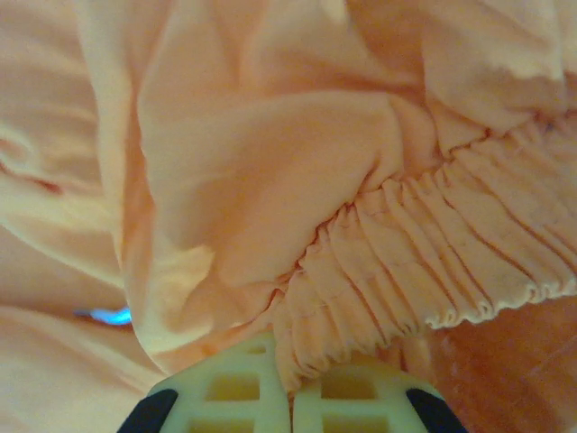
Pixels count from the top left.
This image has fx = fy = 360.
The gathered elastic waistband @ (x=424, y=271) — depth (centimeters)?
7.8 centimeters
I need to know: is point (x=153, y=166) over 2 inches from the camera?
Yes
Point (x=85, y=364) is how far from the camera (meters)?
0.150 meters
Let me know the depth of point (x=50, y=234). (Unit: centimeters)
13.7 centimeters
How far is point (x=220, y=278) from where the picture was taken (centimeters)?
10.3 centimeters
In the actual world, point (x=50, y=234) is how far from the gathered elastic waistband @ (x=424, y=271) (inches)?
5.4 inches
